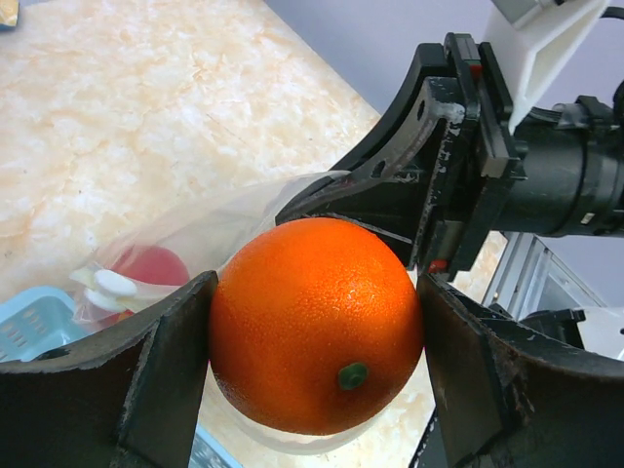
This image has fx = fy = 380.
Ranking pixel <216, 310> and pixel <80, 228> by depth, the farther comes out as pixel <80, 228>.
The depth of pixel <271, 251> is 11.5 centimeters.
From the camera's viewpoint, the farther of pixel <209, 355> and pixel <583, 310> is pixel <583, 310>.
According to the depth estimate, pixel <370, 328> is 10.6 centimeters from the camera.
